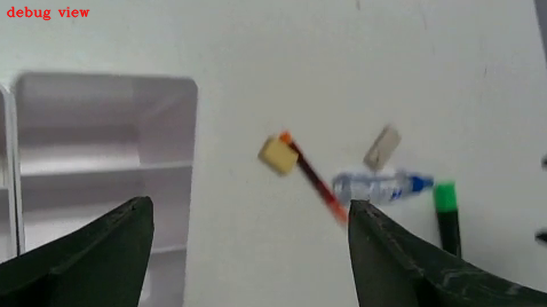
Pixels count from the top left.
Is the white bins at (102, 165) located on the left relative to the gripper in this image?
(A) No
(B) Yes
(B) Yes
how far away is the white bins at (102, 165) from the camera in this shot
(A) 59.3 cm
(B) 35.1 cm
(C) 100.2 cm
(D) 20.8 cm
(B) 35.1 cm
